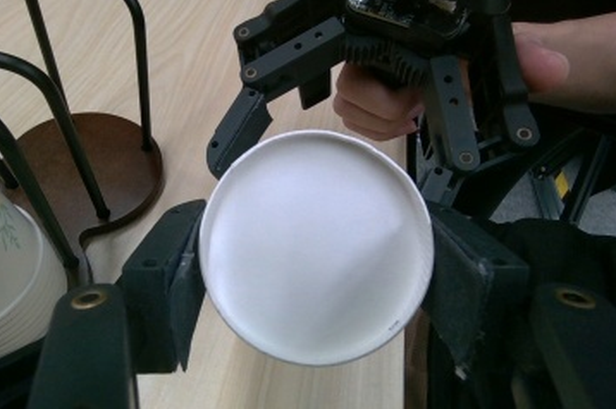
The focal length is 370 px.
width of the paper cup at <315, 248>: 2.0 in
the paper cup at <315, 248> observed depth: 3.3 in
